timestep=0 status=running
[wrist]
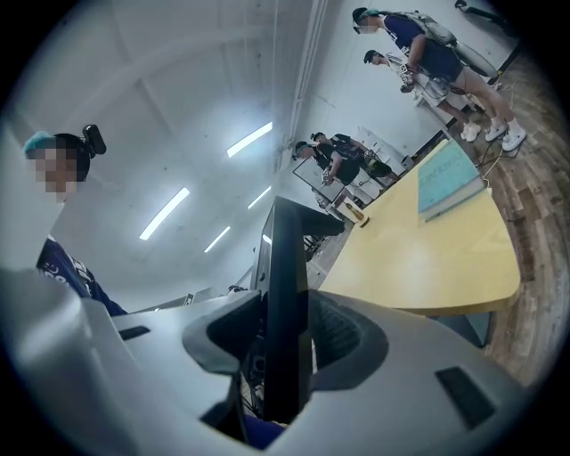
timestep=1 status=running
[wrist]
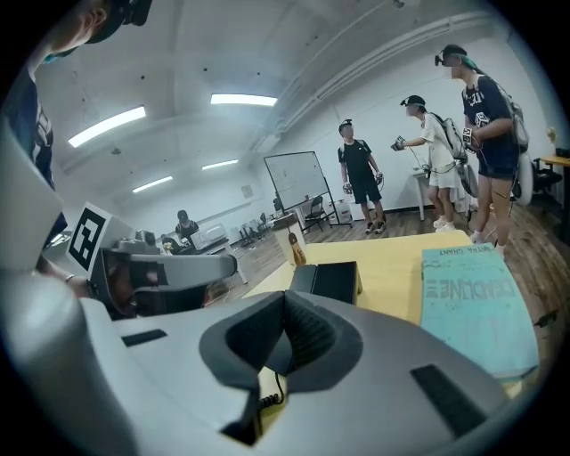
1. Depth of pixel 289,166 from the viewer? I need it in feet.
7.3 ft
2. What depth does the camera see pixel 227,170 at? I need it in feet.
15.9 ft
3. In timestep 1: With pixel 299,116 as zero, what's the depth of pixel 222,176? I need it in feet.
6.6 ft
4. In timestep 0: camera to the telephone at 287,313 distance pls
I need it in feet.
0.3 ft
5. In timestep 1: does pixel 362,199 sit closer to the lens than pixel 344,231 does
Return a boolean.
true
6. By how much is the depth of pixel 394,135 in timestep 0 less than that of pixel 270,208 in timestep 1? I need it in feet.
10.9 ft
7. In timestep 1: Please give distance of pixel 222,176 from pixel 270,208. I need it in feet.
7.4 ft
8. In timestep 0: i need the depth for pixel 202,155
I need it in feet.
8.5 ft
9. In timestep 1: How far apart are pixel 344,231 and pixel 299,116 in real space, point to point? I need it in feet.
9.5 ft
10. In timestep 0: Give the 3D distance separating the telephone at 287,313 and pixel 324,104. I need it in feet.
13.3 ft
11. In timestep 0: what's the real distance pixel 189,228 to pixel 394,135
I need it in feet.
19.2 ft
